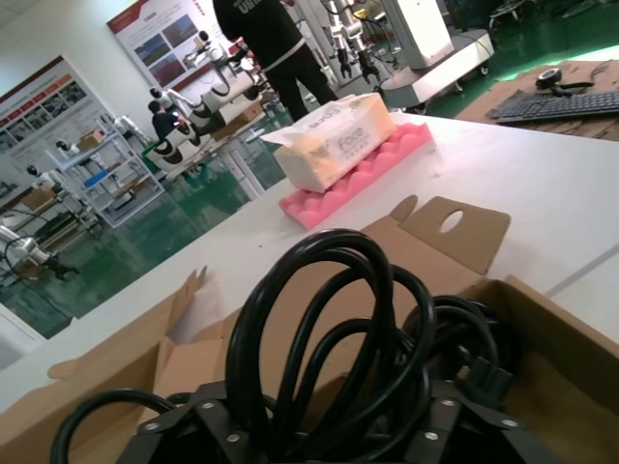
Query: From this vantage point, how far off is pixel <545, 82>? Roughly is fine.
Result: 55 inches
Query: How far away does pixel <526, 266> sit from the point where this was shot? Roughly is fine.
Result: 11 inches
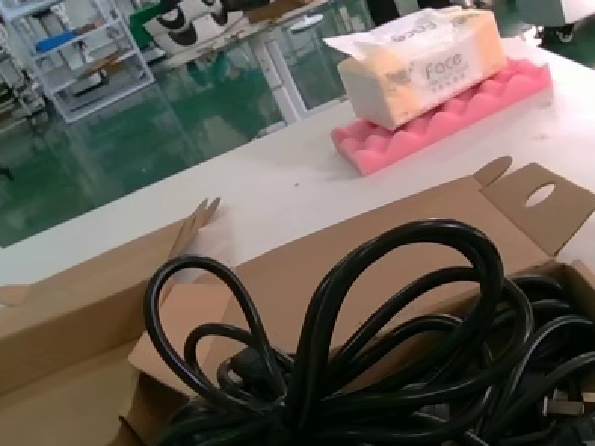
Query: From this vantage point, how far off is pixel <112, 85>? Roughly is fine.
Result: 242 inches
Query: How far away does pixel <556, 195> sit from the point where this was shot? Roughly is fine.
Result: 15 inches
